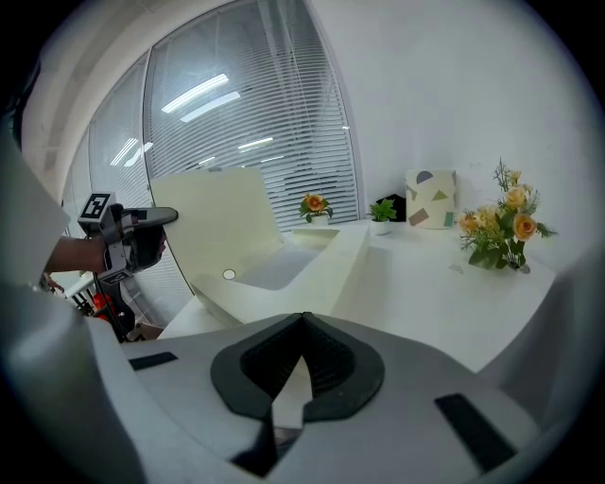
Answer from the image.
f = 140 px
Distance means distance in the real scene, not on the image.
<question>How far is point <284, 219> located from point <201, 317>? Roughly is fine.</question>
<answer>52 centimetres</answer>
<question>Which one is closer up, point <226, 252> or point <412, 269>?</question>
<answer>point <412, 269></answer>
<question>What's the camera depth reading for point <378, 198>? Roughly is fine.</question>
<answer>57 centimetres</answer>
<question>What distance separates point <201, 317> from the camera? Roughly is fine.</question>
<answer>20 centimetres</answer>
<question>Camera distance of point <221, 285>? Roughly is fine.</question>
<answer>19 centimetres</answer>
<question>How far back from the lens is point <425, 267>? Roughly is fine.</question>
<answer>22 centimetres</answer>
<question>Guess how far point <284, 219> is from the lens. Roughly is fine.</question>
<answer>66 centimetres</answer>
